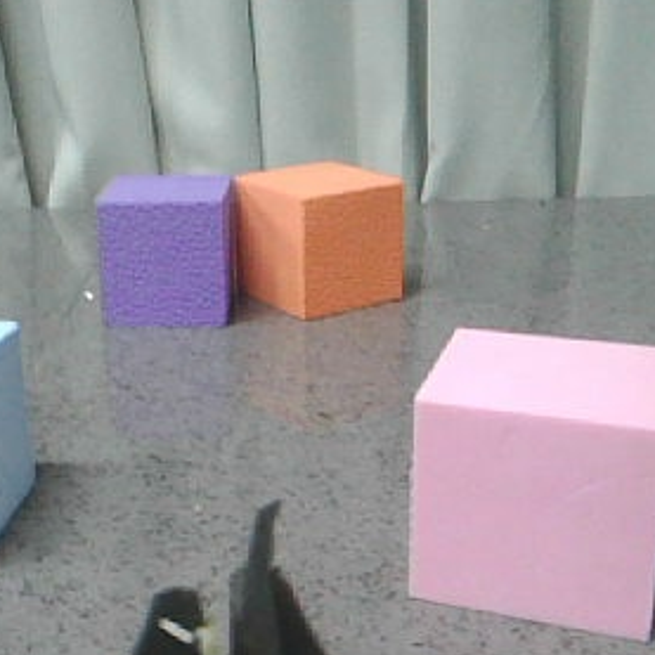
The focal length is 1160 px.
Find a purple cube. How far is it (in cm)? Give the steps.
Location: (166, 223)
Edges: (165, 176), (165, 325)
Apparent span = 325 - 176 = 149 px
Physical span ≈ 7.4 cm
Depth = focal length × physical span / apparent span = 1160 × 7.4 / 149 = 57.6 cm
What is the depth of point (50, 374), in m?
0.495
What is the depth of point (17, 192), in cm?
79.3
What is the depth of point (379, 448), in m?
0.415
